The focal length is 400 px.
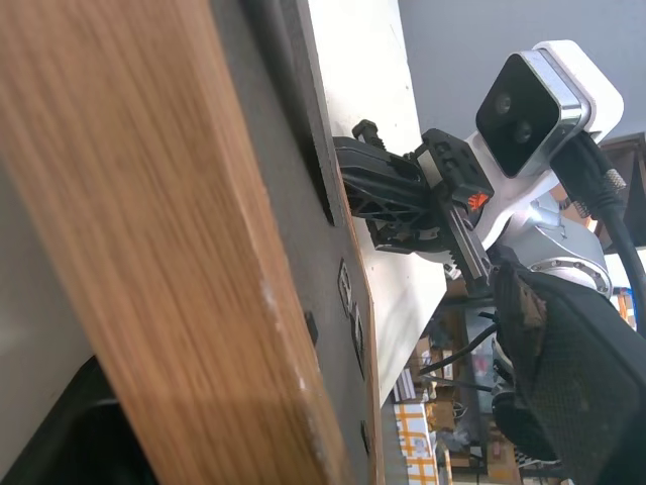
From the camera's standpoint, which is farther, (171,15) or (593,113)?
(593,113)

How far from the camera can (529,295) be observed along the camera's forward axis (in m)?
0.079

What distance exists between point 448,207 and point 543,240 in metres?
0.086

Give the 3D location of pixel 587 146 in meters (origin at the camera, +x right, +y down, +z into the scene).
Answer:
(0.101, -0.037, 0.150)

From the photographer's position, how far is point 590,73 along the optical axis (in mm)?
152

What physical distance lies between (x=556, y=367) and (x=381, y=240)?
5.47 inches

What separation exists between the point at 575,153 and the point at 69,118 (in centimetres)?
16.8

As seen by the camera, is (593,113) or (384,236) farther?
(384,236)

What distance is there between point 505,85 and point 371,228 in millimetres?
89

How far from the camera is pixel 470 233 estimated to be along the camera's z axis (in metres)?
0.174

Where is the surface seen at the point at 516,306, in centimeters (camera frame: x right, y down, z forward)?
(4.1, 1.3, 8.3)

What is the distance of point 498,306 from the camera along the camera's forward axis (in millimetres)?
91

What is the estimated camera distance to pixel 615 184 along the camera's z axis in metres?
0.145

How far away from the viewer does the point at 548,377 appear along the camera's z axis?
0.073 m

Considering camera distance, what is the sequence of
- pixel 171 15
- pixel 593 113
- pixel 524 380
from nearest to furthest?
pixel 171 15 → pixel 524 380 → pixel 593 113

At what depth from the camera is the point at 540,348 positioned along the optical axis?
7.6cm

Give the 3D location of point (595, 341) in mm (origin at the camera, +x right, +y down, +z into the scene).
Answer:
(43, 15, 62)

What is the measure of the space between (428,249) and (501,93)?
7.9 centimetres

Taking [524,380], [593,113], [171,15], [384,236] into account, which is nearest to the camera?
[171,15]

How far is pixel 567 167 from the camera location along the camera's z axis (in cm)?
15.5

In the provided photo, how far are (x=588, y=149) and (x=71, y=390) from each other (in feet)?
0.576

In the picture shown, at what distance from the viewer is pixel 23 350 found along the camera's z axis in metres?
0.062
